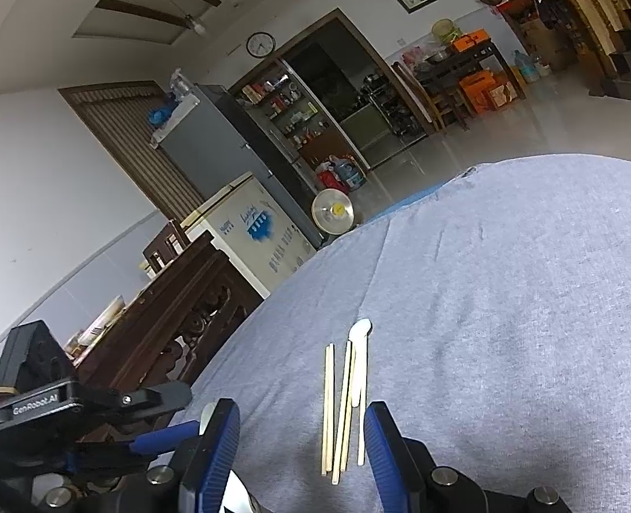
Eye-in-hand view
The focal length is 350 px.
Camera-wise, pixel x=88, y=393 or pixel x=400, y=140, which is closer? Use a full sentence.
In the comparison between pixel x=88, y=393 and pixel x=400, y=140, the closer to the camera is pixel x=88, y=393.

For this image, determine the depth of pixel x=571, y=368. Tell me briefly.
Looking through the camera, pixel x=571, y=368 is about 0.20 meters away.

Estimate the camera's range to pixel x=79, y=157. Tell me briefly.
The range from the camera to pixel x=79, y=157 is 2.01 meters.

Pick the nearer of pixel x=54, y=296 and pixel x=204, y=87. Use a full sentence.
From the camera's viewpoint, the closer of pixel x=54, y=296 and pixel x=204, y=87 is pixel x=54, y=296.

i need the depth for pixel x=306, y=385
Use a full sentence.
As far as I can tell, pixel x=306, y=385 is 0.41 meters from the camera.

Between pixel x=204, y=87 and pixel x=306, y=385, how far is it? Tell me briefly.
Pixel x=306, y=385 and pixel x=204, y=87 are 2.96 meters apart.

